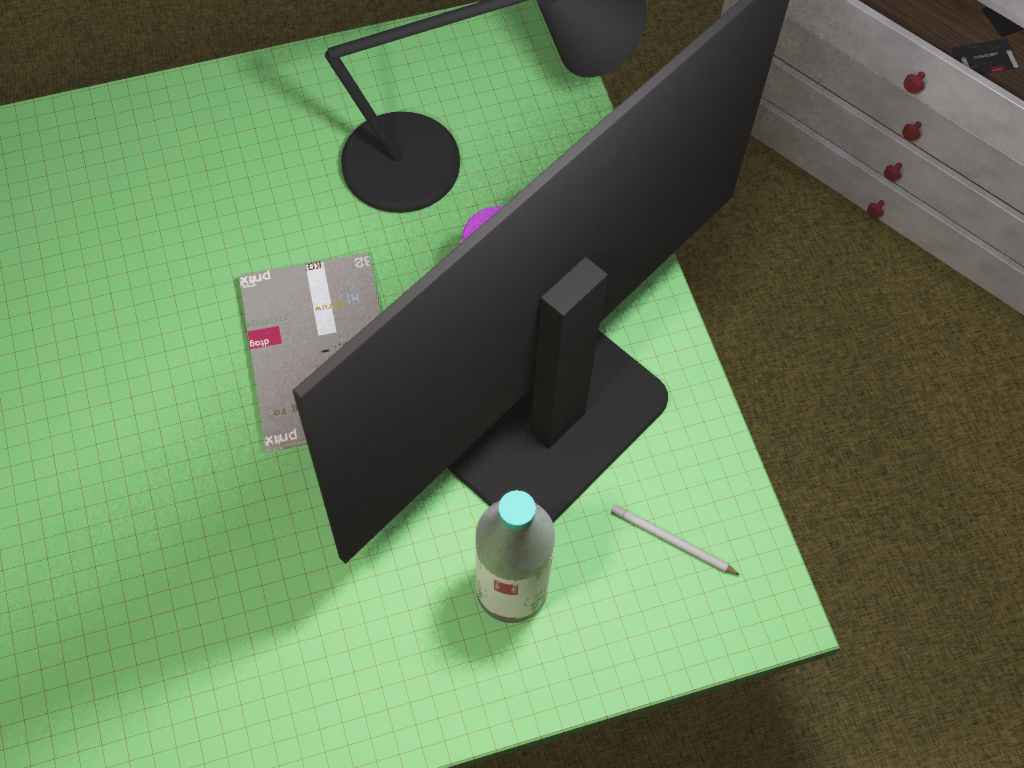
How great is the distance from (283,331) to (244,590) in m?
0.276

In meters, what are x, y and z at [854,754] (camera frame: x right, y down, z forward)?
(0.486, 0.526, 1.917)

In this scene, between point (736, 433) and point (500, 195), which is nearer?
point (736, 433)

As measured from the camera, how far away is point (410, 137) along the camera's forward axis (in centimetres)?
150.8

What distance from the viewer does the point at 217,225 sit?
1.472m

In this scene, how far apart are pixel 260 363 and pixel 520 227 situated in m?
0.485

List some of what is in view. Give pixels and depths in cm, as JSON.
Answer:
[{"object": "bottle", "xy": [513, 558], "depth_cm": 113.8}, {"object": "pen", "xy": [673, 539], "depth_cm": 131.0}]

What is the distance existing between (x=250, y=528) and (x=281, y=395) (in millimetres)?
140

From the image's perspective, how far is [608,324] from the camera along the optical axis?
1427mm

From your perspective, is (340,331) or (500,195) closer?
(340,331)

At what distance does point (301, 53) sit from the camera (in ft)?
5.187

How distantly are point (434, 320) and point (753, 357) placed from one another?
130.5 cm

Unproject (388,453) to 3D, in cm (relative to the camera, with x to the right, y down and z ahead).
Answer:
(-9.9, 5.6, 108.4)

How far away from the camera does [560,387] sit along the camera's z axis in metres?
1.238

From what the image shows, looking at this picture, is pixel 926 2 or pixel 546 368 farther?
pixel 926 2

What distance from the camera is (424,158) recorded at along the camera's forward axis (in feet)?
4.906

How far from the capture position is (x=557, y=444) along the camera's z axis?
135.2 cm

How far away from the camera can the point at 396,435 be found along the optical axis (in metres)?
1.071
